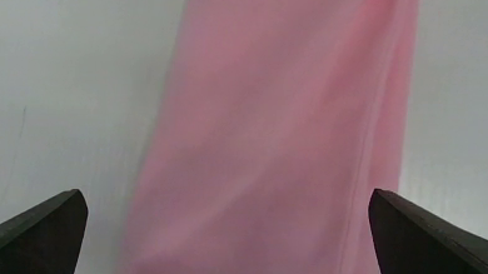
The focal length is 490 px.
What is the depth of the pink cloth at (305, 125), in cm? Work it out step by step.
Physical span ~ 12.3 cm
Endpoints: (165, 94), (401, 146)
Span in the image = sqrt((401 - 165)**2 + (146 - 94)**2) = 242 px
Depth = focal length * physical span / span in the image = 490 * 12.3 / 242 = 24.9 cm
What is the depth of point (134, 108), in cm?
26.2
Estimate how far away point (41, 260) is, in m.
0.119
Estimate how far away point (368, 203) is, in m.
0.239
